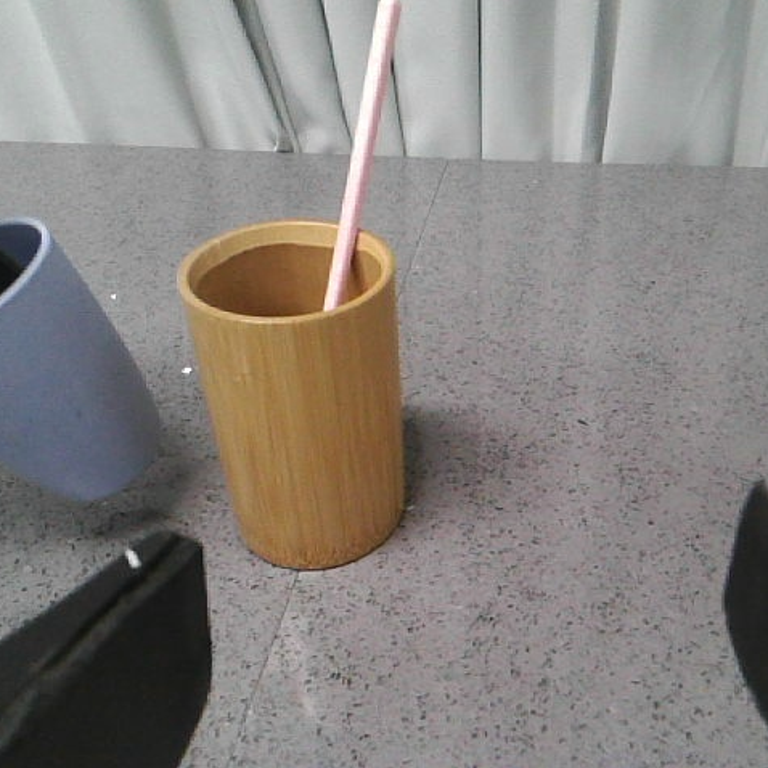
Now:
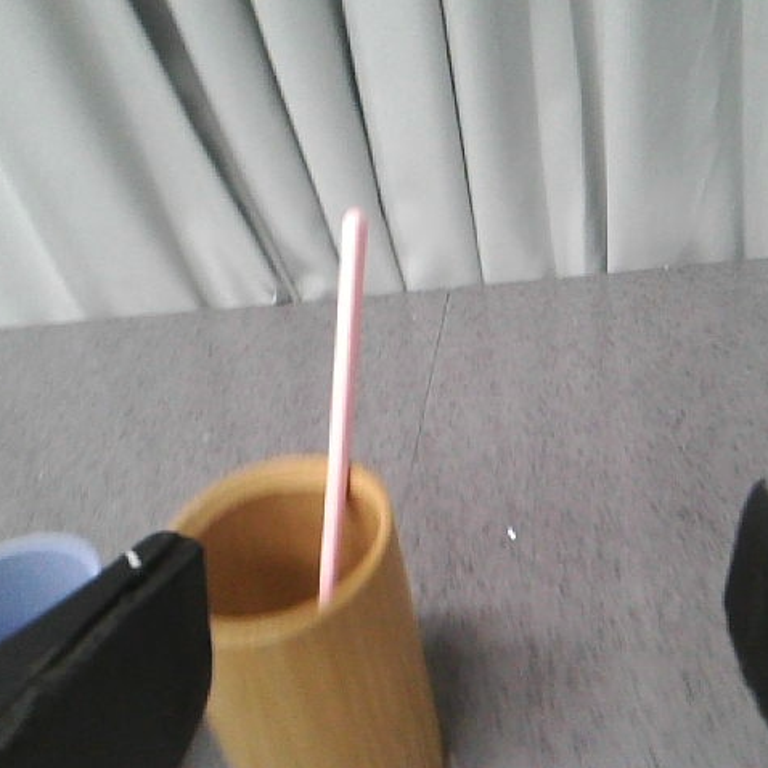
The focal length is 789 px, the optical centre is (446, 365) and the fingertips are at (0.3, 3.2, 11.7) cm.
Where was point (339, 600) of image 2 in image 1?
[344, 308]
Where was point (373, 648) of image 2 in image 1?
[365, 362]
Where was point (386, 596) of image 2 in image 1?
[382, 322]
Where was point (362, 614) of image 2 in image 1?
[361, 326]
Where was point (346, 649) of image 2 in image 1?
[343, 353]
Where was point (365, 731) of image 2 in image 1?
[348, 442]
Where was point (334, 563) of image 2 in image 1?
[341, 283]
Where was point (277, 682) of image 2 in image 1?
[280, 362]
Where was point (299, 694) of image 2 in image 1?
[298, 382]
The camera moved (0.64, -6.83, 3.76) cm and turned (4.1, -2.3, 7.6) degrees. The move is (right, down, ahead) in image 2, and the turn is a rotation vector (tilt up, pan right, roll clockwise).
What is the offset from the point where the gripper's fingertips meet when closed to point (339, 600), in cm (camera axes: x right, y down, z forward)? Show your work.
Match in image 1: (344, 308)
Lens distortion: small
With the camera's turn undone = (344, 308) rotated by (-4.1, 2.3, -7.6) degrees = (373, 376)
Parallax in y = 376 - 600 = -224 px
Pixels from centre = 376 - 365 = 11 px
Depth = (focal length × move down - pixels from centre × move ahead) / parallax = (789 × (-6.83) - 11 × 3.76) / (-224) = (-5388.87 - 41.36) / (-224) = -5430.23 / (-224) = 24.2 cm
Right of the camera = (x - centre x) × depth / focal length = (339 - 446) × 24.2 / 789 = -3.3 cm
Down from the camera = (y - centre y) × depth / focal length = (600 - 365) × 24.2 / 789 = 7.2 cm
Offset = (right, down, depth) - fingertips = (-3.3, 7.2, 24.2) - (0.3, 3.2, 11.7) = (-3.6, 4.0, 12.5) cm
Would the fingertips close on that exact spot? no
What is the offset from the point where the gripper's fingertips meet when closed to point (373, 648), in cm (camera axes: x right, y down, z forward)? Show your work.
Match in image 1: (365, 362)
Lens distortion: small
With the camera's turn undone = (365, 362) rotated by (-4.1, 2.3, -7.6) degrees = (401, 427)
Parallax in y = 427 - 648 = -221 px
Pixels from centre = 427 - 365 = 62 px
Depth = (focal length × move down - pixels from centre × move ahead) / parallax = (789 × (-6.83) - 62 × 3.76) / (-221) = (-5388.87 - 233.12) / (-221) = -5621.99 / (-221) = 25.4 cm
Right of the camera = (x - centre x) × depth / focal length = (373 - 446) × 25.4 / 789 = -2.4 cm
Down from the camera = (y - centre y) × depth / focal length = (648 - 365) × 25.4 / 789 = 9.1 cm
Offset = (right, down, depth) - fingertips = (-2.4, 9.1, 25.4) - (0.3, 3.2, 11.7) = (-2.7, 5.9, 13.7) cm
Would the fingertips close on that exact spot? no
